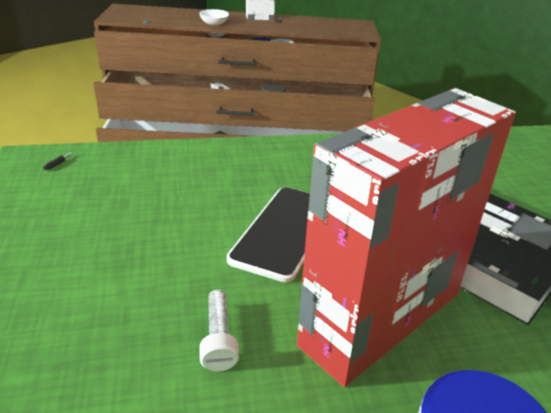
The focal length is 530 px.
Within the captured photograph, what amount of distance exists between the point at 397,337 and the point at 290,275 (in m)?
0.121

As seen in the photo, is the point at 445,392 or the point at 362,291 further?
the point at 362,291

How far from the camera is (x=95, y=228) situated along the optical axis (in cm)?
58.3

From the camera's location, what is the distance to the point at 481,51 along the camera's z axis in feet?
8.330

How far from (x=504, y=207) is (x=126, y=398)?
1.423 ft

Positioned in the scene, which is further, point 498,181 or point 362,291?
point 498,181

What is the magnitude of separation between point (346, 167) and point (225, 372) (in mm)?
208

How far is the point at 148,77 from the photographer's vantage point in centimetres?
180.2

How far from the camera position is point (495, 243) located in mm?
532

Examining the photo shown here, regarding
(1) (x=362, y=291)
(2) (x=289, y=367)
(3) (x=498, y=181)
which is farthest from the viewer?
(3) (x=498, y=181)

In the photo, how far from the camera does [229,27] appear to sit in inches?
64.86

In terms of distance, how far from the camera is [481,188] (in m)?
0.425

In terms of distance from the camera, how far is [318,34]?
64.44 inches

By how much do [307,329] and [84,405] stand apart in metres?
0.177

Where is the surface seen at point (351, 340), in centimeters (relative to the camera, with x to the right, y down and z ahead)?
(5.7, 9.9, 39.2)

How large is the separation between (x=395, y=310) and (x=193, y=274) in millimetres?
207

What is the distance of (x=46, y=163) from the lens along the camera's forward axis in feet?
2.205

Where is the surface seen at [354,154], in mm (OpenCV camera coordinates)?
(50, -33, 334)

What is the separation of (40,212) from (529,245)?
1.717 feet

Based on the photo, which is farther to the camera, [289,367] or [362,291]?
[289,367]

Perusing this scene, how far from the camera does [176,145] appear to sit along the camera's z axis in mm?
738

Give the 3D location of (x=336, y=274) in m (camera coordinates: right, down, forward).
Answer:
(0.043, 0.049, 0.378)

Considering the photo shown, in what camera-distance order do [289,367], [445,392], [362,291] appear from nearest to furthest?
[445,392], [362,291], [289,367]
